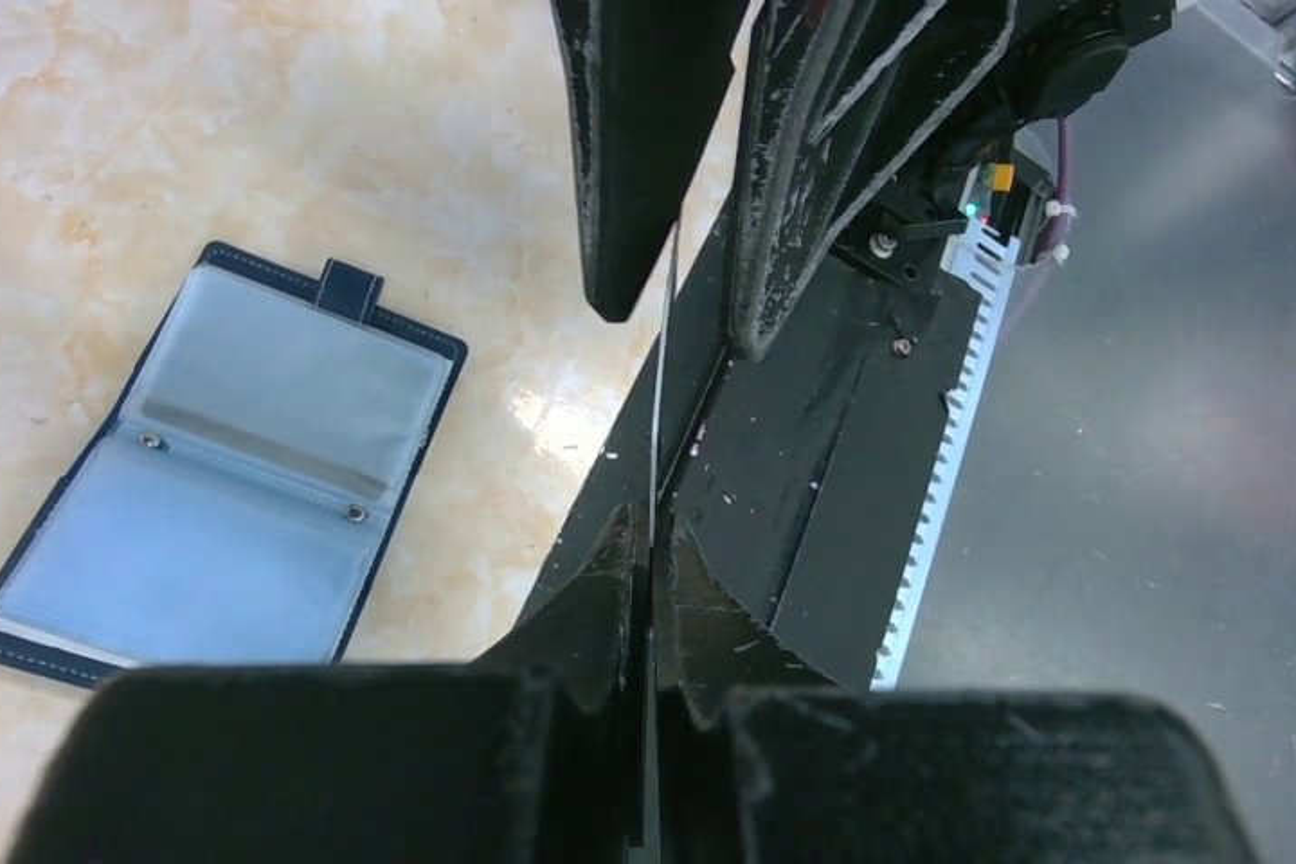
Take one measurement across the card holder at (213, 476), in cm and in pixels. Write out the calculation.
True span ≈ 10.6 cm
Edge pixels: (104, 421), (370, 591)
Span in the image = √((370 − 104)² + (591 − 421)²) = 316 px
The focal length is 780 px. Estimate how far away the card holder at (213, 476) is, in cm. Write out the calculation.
Distance from the camera = focal length × true span / span in the image = 780 × 10.6 / 316 = 26.2 cm
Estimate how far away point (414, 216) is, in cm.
32.3
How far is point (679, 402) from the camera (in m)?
0.346
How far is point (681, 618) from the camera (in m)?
0.091
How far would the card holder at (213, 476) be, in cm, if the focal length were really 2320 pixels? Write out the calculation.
Distance from the camera = focal length × true span / span in the image = 2320 × 10.6 / 316 = 77.8 cm
